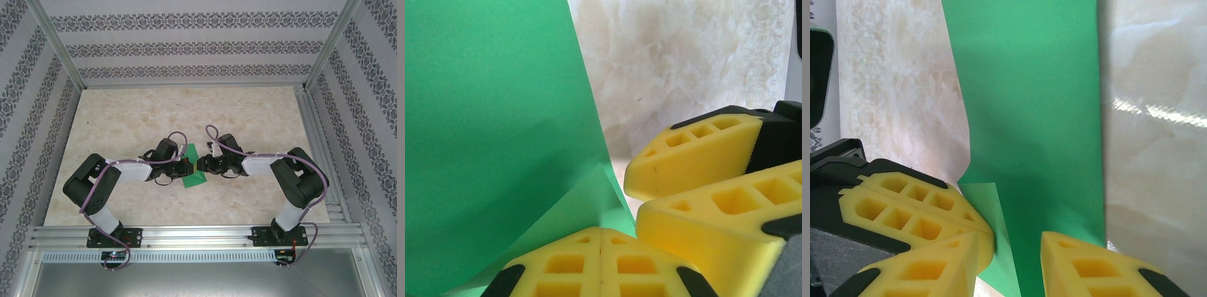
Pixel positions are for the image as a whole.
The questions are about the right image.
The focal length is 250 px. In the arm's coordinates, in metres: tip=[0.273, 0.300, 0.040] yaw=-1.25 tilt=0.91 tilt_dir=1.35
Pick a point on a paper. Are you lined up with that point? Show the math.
Paper: pixel (1033, 92)
Spot straight below the gripper: (1057, 224)
Error right in the picture ≈ -0.012 m
Error up in the picture ≈ 0.062 m
Picture right, in the arm's axes = (cos(yaw), sin(yaw)) = (cos(-1.25), sin(-1.25)) = (0.315, -0.949)
Picture up, in the arm's axes = (-sin(yaw), cos(yaw)) = (0.949, 0.315)
Move = error right × picture right + error up × picture up = -0.012 × (0.315, -0.949) + 0.062 × (0.949, 0.315) = (0.055, 0.031) m
Goal = tip + move = (0.273, 0.300) + (0.055, 0.031) = (0.328, 0.331) m
Length of the move = √(0.055² + 0.031²) = 0.063 m
Lined up (within 0.02 m)? 0.063 ≥ 0.02, so no
